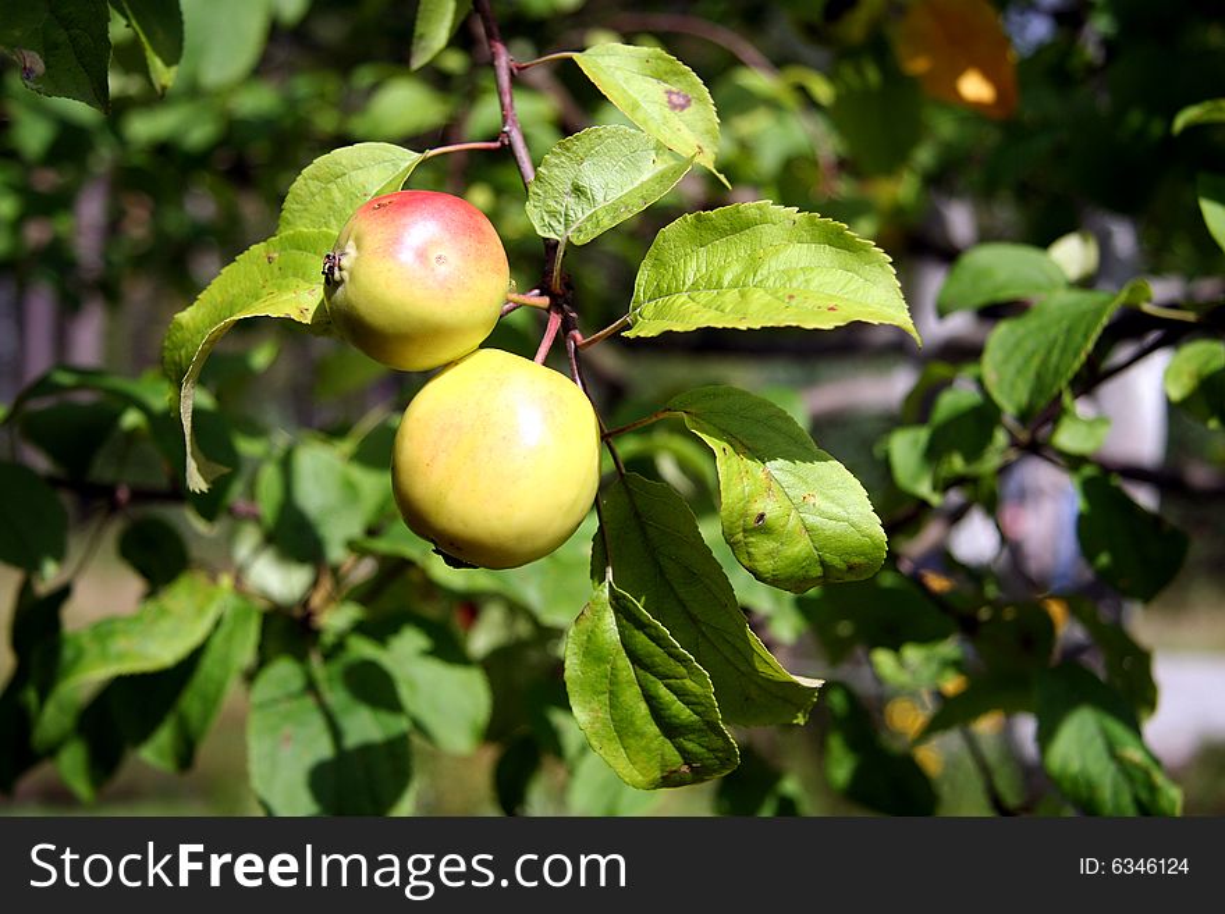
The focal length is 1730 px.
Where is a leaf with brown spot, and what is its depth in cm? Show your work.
Pixel: (783, 493)
Opposite edges: (696, 390), (855, 579)
Apparent span = sqrt((855 - 696)^2 + (579 - 390)^2) = 247 px
Physical span: about 6.5 cm
Depth = focal length * physical span / apparent span = 1730 * 6.5 / 247 = 45.5 cm
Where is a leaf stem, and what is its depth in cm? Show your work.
Pixel: (467, 148)
Opposite edges: (422, 155), (508, 141)
Apparent span = sqrt((508 - 422)^2 + (155 - 141)^2) = 87 px
Physical span: about 2.4 cm
Depth = focal length * physical span / apparent span = 1730 * 2.4 / 87 = 47.7 cm
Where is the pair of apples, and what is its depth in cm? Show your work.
Pixel: (482, 402)
Opposite edges: (382, 196), (538, 558)
Apparent span = sqrt((538 - 382)^2 + (558 - 196)^2) = 394 px
Physical span: about 9.8 cm
Depth = focal length * physical span / apparent span = 1730 * 9.8 / 394 = 43.0 cm
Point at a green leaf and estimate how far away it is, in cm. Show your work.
Pixel: (762, 276)
Opposite edges: (639, 273), (895, 276)
Apparent span = sqrt((895 - 639)^2 + (276 - 273)^2) = 256 px
Physical span: about 6.7 cm
Depth = focal length * physical span / apparent span = 1730 * 6.7 / 256 = 45.3 cm
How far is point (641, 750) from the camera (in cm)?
46.1
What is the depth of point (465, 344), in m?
0.442
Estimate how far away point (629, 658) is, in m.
0.460
